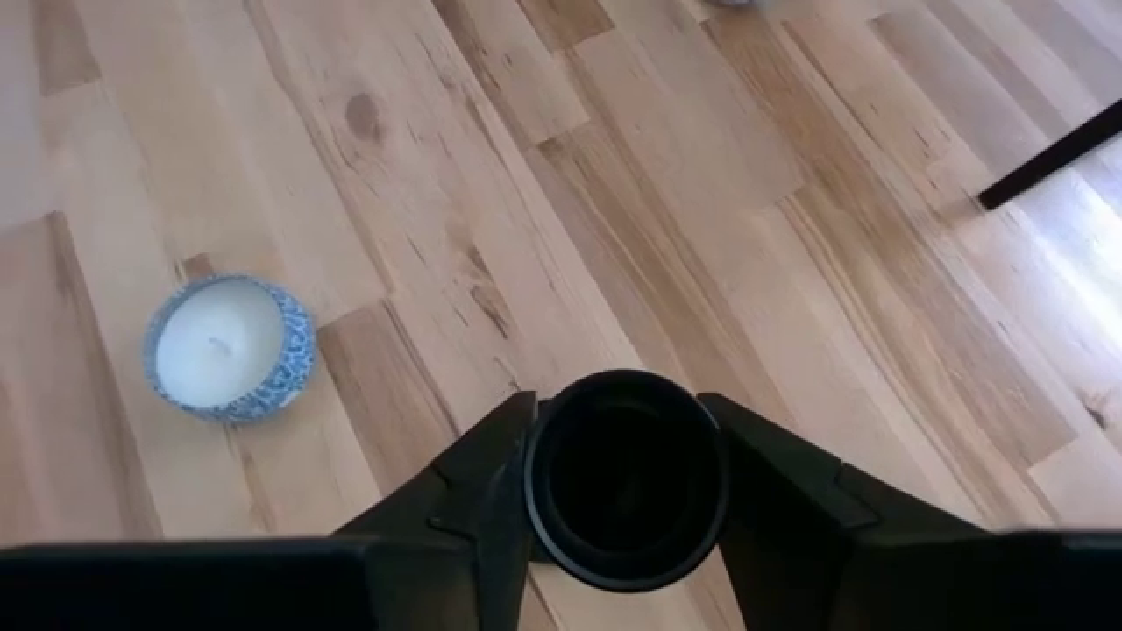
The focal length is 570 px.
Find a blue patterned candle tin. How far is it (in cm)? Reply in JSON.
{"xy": [232, 330], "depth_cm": 23.6}
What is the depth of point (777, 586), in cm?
7.3
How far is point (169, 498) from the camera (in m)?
0.249
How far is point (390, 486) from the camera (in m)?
0.254
